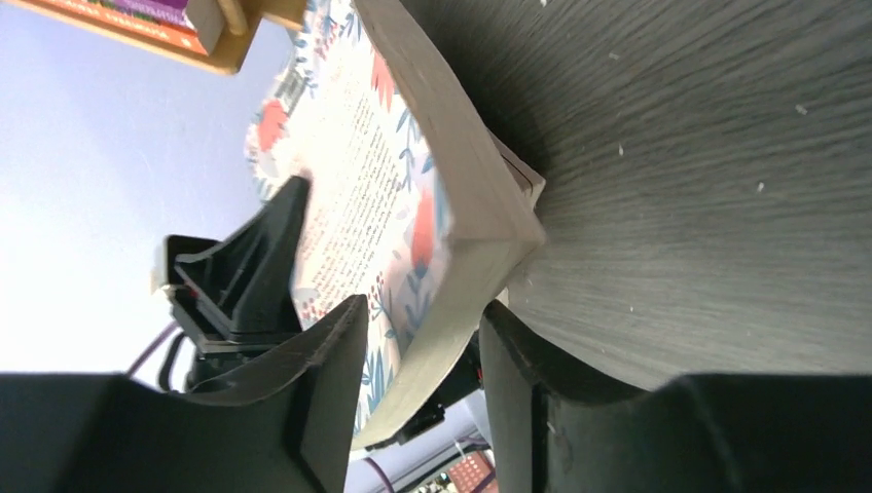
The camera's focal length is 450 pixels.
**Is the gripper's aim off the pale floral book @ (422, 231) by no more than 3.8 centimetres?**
yes

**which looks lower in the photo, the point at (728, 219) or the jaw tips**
the jaw tips

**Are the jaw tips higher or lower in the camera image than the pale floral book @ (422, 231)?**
lower

